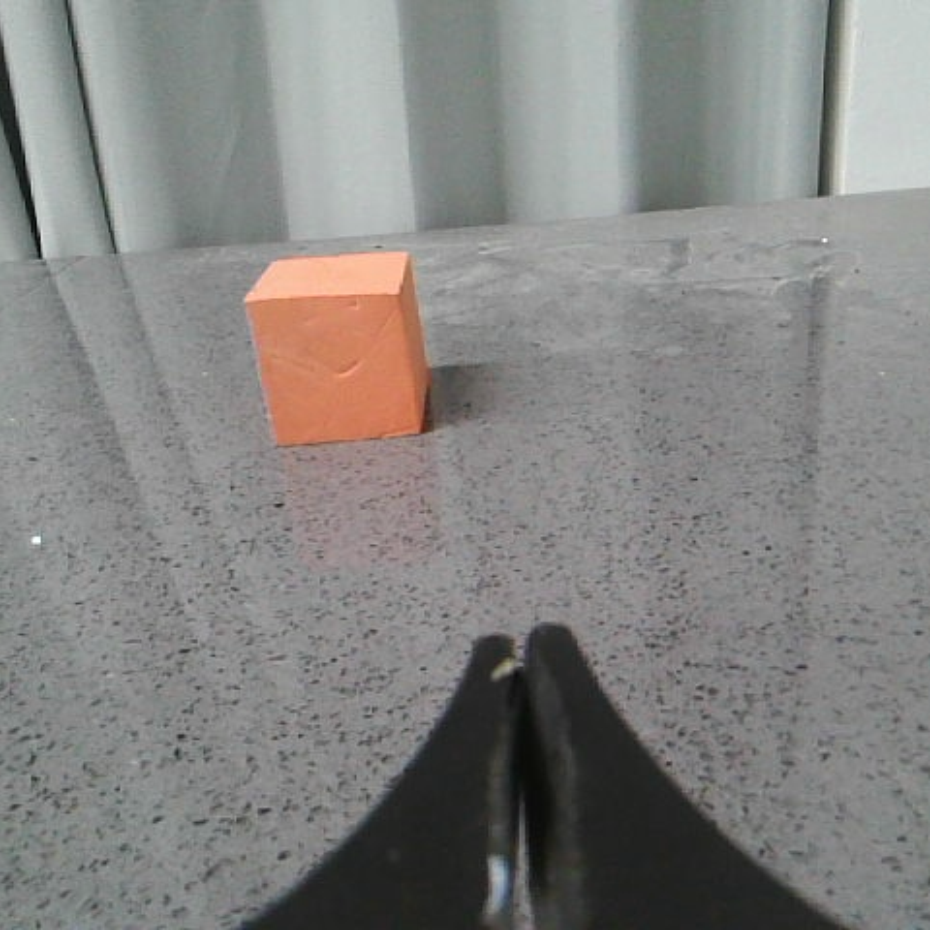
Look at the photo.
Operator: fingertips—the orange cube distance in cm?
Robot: 27.4 centimetres.
